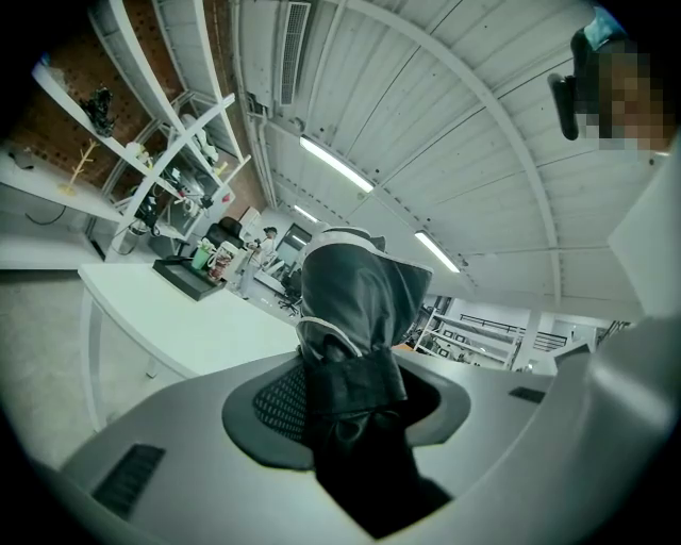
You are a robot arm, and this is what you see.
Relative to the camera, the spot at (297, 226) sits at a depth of 5.17 metres.
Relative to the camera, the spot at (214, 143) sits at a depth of 1.55 metres.
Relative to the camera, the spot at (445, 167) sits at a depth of 1.53 metres.
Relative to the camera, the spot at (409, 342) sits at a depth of 3.98 metres.
